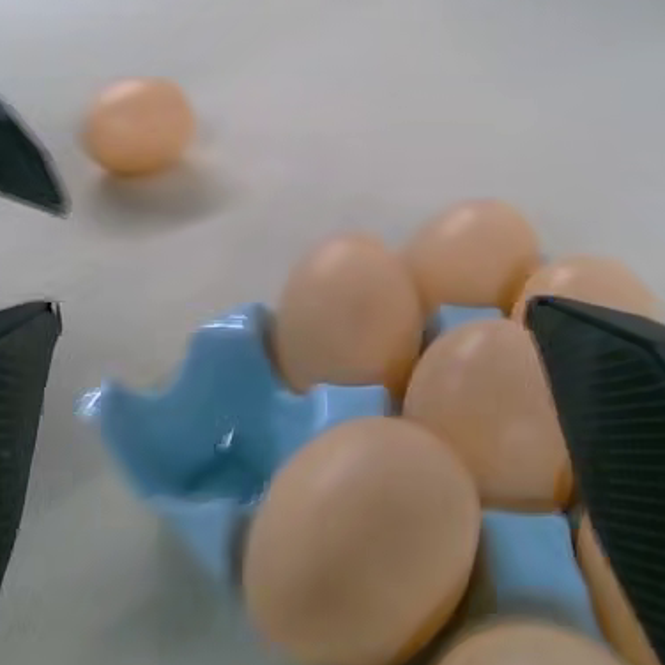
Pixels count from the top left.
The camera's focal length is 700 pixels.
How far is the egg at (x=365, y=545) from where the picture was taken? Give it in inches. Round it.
5
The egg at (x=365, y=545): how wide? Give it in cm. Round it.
4
